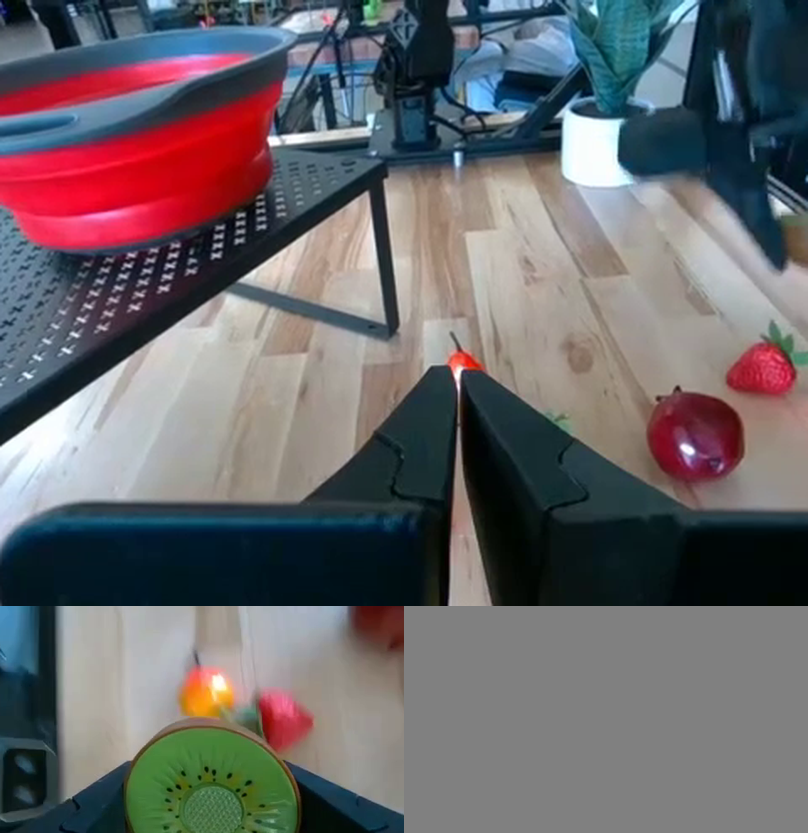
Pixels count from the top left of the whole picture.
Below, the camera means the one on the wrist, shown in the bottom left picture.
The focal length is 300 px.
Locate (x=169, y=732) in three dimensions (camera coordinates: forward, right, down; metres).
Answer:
(0.081, -0.009, 0.004)

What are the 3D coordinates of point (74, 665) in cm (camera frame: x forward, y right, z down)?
(21.1, -9.4, -3.9)

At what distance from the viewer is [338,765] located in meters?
0.172

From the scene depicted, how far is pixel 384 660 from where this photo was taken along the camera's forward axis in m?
0.175

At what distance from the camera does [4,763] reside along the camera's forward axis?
16.0cm

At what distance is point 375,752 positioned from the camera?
6.68 inches

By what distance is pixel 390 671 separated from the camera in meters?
0.174

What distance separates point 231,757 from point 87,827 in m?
0.039

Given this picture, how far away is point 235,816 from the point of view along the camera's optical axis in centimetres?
8.2

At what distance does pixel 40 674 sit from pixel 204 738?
184mm

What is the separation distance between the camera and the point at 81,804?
0.222 feet

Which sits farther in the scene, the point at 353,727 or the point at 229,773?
the point at 353,727

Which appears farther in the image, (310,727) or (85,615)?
(85,615)

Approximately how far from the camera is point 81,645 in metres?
0.212

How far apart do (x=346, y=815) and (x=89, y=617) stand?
0.210m

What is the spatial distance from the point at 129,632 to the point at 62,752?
0.098 m

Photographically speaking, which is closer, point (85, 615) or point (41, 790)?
point (41, 790)

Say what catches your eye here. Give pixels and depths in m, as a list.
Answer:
- orange fruit (208, 692): 0.165 m
- strawberry (284, 718): 0.155 m
